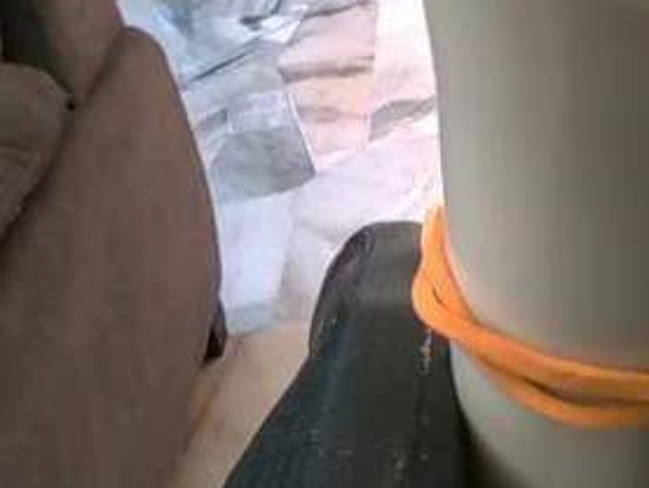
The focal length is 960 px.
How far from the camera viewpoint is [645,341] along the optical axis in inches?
2.19

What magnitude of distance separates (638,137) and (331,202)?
4.867ft

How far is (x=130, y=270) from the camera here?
968 mm

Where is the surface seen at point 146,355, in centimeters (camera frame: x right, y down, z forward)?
(-16.7, 10.6, 97.6)

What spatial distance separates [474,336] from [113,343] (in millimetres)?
888

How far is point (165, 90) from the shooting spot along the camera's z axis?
3.678ft

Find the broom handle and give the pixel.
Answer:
(619, 186)

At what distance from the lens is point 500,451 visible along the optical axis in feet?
0.212

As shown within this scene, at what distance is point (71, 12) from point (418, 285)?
3.282ft

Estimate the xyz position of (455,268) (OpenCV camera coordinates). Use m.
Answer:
(0.008, 0.002, 0.061)

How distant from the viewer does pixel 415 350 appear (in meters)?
0.073

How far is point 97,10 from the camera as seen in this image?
1047 millimetres

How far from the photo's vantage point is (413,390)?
0.069 metres

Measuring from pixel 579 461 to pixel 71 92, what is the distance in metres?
0.973

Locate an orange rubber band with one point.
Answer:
[593, 362]

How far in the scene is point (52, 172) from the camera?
36.13 inches

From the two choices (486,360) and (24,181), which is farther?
(24,181)
